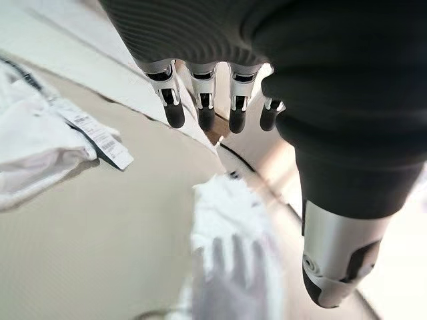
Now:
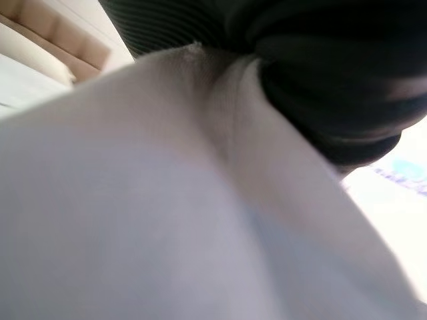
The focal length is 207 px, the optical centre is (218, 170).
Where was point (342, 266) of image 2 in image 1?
out of view
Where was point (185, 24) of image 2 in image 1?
moved
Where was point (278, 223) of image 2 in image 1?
out of view
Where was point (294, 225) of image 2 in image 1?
out of view
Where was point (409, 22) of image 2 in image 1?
on the gripper
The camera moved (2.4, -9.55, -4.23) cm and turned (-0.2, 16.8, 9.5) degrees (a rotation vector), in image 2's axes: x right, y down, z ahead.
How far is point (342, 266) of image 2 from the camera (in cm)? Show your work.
Match in image 1: out of view, so can't triangulate
Depth ≈ 6.1 cm
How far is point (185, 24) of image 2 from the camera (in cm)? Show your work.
Match in image 1: it moved, so can't triangulate
Depth ≈ 6.2 cm
